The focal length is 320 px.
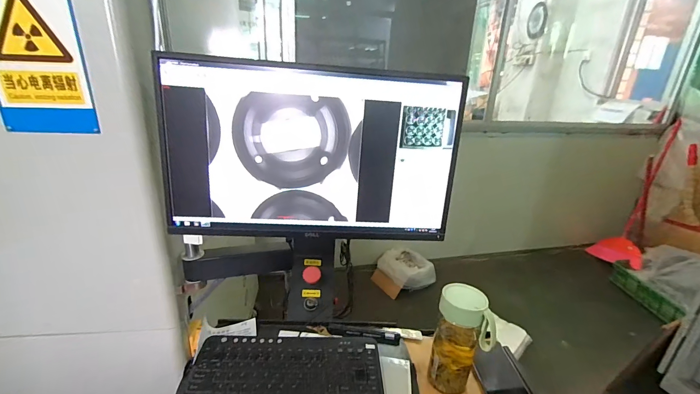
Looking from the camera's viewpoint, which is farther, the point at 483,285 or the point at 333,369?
the point at 483,285

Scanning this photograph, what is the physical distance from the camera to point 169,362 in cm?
124.5

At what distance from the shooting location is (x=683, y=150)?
2.06m

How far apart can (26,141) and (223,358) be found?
0.55m

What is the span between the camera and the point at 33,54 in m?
0.56

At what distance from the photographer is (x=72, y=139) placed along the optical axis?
62.7 centimetres

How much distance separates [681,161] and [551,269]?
109.5cm

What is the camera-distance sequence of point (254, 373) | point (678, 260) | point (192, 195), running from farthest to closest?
point (678, 260)
point (192, 195)
point (254, 373)

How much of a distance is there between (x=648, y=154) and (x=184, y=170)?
277.3 cm

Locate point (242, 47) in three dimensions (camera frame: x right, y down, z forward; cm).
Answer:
(-48.5, -67.4, 146.1)

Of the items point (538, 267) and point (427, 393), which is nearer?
point (427, 393)

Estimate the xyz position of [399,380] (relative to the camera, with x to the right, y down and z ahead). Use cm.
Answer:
(8.3, 30.9, 54.6)

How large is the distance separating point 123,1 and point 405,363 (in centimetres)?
81.9

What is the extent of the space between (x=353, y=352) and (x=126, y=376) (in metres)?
1.01

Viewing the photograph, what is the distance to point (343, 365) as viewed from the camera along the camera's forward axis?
554 mm

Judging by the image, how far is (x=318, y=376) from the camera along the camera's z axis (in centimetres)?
53.5

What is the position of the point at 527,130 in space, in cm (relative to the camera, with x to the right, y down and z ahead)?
(114.0, -42.5, 208.6)

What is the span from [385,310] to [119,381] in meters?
1.36

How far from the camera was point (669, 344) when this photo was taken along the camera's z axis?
128.1 centimetres

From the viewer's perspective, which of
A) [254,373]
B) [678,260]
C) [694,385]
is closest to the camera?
[254,373]

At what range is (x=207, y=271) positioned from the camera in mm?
814

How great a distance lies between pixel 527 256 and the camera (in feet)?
6.82

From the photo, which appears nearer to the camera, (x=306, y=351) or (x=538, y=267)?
(x=306, y=351)
